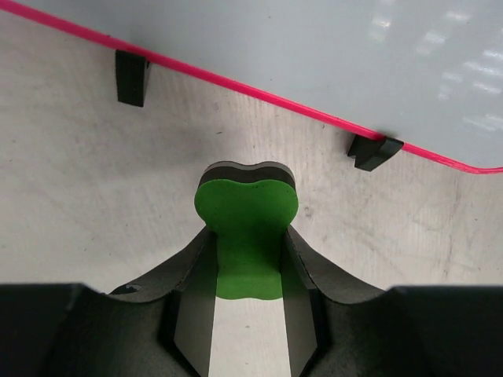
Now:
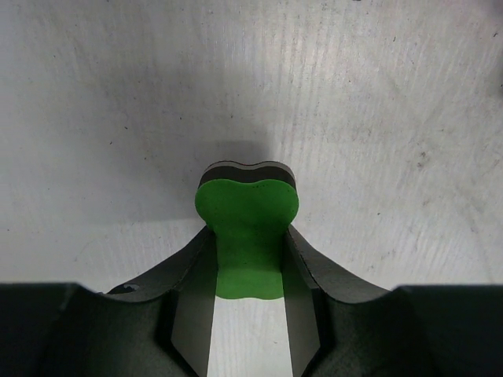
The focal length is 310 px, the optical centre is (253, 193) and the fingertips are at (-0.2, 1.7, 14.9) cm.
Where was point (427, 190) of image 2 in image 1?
[321, 230]
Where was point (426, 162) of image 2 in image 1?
[312, 213]
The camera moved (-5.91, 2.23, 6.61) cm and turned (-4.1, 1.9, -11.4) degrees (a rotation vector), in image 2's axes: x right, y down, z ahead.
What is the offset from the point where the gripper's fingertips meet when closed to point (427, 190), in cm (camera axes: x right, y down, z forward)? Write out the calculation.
Match in image 1: (321, 230)
Lens distortion: small
Corrected for the turn = (321, 230) rotated by (4.1, -1.9, 11.4) degrees = (304, 219)
Disparity in x = 304 - 427 = -123 px
Pixels from centre = 304 - 253 = 51 px
Depth = (focal length * move right - pixels from centre * move ahead) / disparity = (310 * (-5.91) - 51 * 6.61) / (-123) = (-1832.1 - 337.11) / (-123) = -2169.21 / (-123) = 17.6 cm
Right of the camera = (x - centre x) * depth / focal length = (427 - 253) * 17.6 / 310 = 9.9 cm
Down from the camera = (y - centre y) * depth / focal length = (190 - 193) * 17.6 / 310 = -0.2 cm
Offset = (right, down, depth) - fingertips = (9.9, -0.2, 17.6) - (-0.2, 1.7, 14.9) = (10.1, -1.9, 2.7) cm
Between the fingers? no
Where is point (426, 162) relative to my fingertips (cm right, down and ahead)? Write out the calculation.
Match in image 1: (312, 213)
Lens distortion: small
Corrected for the turn = (312, 213) rotated by (4.1, -1.9, 11.4) degrees = (298, 201)
Disparity in x = 298 - 426 = -128 px
Pixels from centre = 298 - 253 = 45 px
Depth = (focal length * move right - pixels from centre * move ahead) / disparity = (310 * (-5.91) - 45 * 6.61) / (-128) = (-1832.1 - 297.45) / (-128) = -2129.55 / (-128) = 16.6 cm
Right of the camera = (x - centre x) * depth / focal length = (426 - 253) * 16.6 / 310 = 9.3 cm
Down from the camera = (y - centre y) * depth / focal length = (162 - 193) * 16.6 / 310 = -1.7 cm
Offset = (right, down, depth) - fingertips = (9.3, -1.7, 16.6) - (-0.2, 1.7, 14.9) = (9.5, -3.4, 1.7) cm
Between the fingers? no
